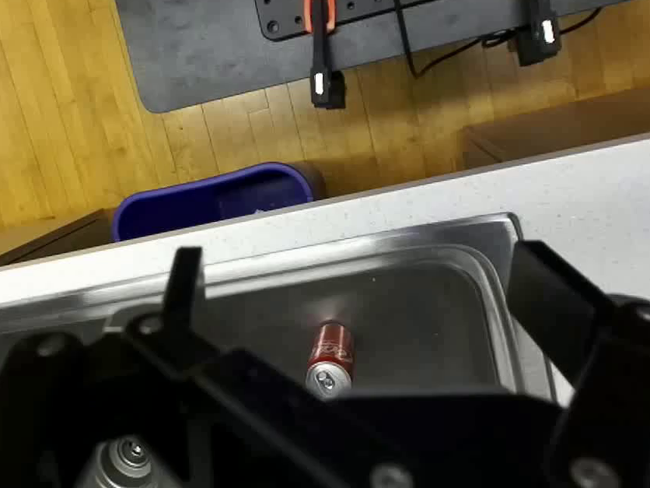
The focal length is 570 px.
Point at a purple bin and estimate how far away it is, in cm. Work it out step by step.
Pixel: (214, 196)
Opposite edges: (113, 218), (311, 177)
Size in the image = sqrt((311 - 113)^2 + (218 - 177)^2) = 202 px
Physical size ≈ 42.6 cm
Distance = focal length * physical size / size in the image = 570 * 42.6 / 202 = 120.2 cm
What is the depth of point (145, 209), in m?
1.205
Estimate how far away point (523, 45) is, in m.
0.588
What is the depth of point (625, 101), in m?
1.164
